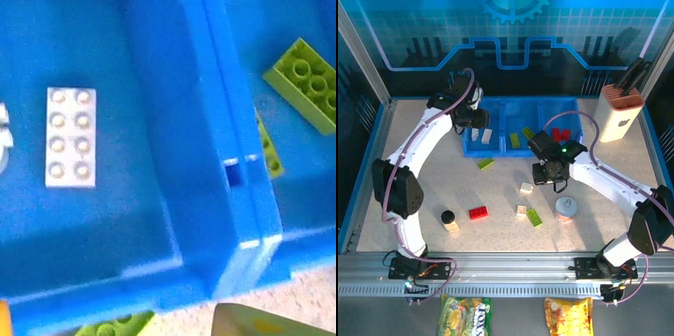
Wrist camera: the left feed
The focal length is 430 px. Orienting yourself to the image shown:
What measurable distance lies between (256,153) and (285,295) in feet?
0.518

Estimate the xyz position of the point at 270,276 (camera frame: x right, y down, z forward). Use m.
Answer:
(0.057, 0.062, 0.257)

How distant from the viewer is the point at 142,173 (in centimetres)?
29.8

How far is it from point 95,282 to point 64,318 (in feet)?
0.161

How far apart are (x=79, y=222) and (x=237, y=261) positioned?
0.119m

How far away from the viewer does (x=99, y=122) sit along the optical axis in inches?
11.63

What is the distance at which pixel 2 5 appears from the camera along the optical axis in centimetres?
28.6

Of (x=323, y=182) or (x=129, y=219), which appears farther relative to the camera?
(x=323, y=182)

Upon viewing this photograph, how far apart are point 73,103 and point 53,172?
0.155 feet

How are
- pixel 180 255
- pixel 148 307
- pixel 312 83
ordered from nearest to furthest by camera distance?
pixel 148 307
pixel 180 255
pixel 312 83

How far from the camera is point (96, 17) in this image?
30.2 cm

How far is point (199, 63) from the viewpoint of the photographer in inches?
7.91

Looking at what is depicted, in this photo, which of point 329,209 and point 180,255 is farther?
point 329,209

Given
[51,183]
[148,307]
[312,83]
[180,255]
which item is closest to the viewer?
[148,307]

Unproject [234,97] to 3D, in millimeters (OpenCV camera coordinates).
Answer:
(30, -32, 202)

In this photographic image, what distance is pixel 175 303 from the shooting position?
242mm

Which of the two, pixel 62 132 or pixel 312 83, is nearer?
pixel 62 132

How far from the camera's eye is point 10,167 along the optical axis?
277 mm

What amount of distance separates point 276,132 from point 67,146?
6.03 inches

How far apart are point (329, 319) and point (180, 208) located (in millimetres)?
149

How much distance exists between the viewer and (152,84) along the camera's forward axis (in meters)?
0.277

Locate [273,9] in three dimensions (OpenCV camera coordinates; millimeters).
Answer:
(78, -119, 337)

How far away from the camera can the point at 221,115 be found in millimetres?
200
